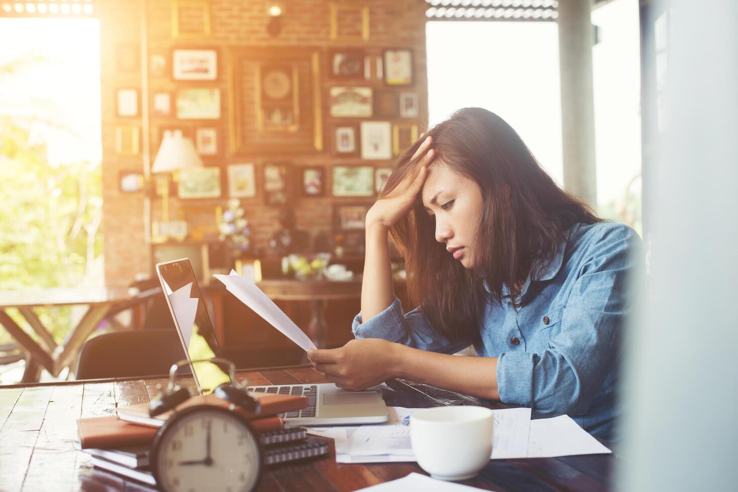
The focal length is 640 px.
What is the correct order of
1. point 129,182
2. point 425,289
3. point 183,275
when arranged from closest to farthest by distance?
1. point 183,275
2. point 425,289
3. point 129,182

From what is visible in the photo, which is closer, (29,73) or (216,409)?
(216,409)

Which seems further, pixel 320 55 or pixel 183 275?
pixel 320 55

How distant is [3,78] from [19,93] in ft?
0.73

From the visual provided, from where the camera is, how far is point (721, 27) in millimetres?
489

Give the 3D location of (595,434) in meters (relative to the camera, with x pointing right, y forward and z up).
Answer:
(0.46, 1.29, -0.38)

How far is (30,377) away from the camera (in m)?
3.61

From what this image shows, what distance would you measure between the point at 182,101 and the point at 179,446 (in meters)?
5.92

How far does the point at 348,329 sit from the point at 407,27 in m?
3.20

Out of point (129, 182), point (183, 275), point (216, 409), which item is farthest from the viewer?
point (129, 182)

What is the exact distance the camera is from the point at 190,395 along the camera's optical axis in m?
0.77

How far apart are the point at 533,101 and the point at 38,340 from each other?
5.94 metres

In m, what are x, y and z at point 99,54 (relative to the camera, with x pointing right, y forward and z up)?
(-2.58, 6.10, 1.83)

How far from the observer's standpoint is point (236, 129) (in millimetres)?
6203

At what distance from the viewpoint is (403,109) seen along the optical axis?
21.5ft

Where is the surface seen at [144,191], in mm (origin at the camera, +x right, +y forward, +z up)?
(-2097, 5965, 510)

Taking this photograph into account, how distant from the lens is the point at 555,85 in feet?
23.3

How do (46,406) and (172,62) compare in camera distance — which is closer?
(46,406)

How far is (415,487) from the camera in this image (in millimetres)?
763

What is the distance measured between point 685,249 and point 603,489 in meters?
0.41

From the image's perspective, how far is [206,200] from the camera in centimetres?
621

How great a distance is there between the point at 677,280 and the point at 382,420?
2.25 ft

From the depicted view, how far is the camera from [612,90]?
267 inches
